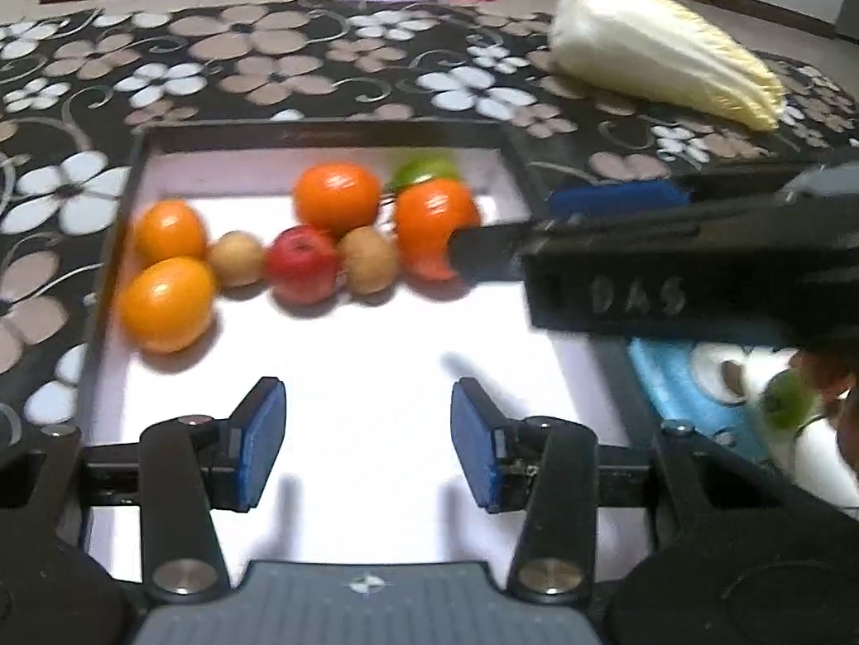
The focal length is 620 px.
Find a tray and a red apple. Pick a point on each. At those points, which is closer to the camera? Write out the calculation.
Tray: pixel (321, 134), depth ≈ 28.5 cm
Red apple: pixel (302, 263), depth ≈ 23.4 cm
Depths: 23.4 < 28.5
Closer to the camera: red apple
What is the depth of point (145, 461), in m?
0.089
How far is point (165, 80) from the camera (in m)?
0.384
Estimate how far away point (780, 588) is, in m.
0.049
